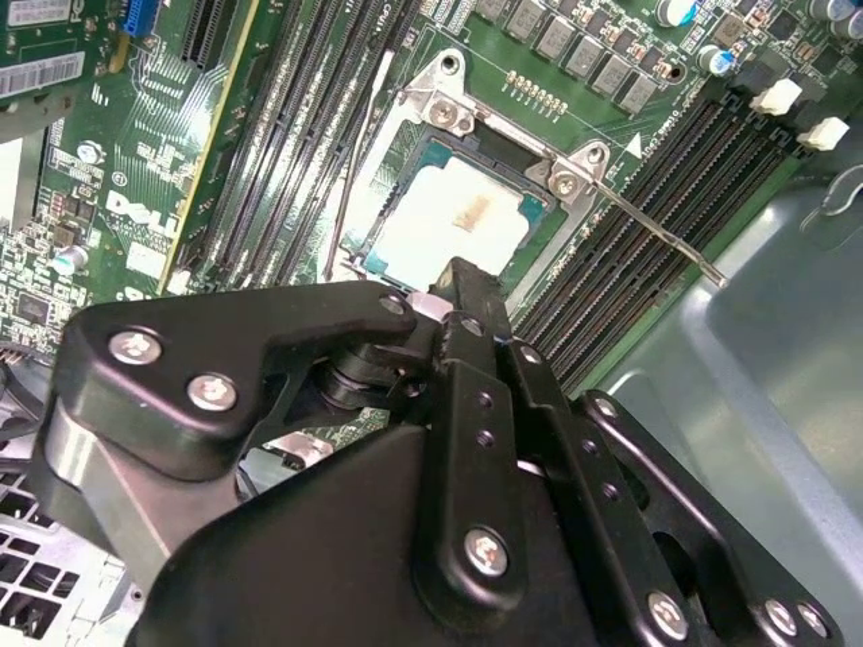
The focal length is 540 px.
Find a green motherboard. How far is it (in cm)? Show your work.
Location: (237, 216)
Endpoints: (35, 194), (771, 194)
Span in the image = 771 - 35 = 736 px
Actual span ≈ 26.3 cm
Distance = focal length × actual span / span in the image = 540 × 26.3 / 736 = 19.3 cm
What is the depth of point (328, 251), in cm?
19.9
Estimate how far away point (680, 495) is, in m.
0.10
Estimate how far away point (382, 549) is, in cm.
6.5
